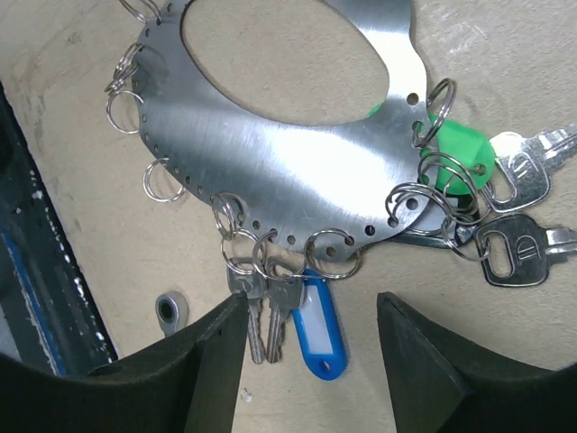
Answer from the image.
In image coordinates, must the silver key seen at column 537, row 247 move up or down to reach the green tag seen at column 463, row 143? up
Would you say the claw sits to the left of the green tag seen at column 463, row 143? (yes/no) yes
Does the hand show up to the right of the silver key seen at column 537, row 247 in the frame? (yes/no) no
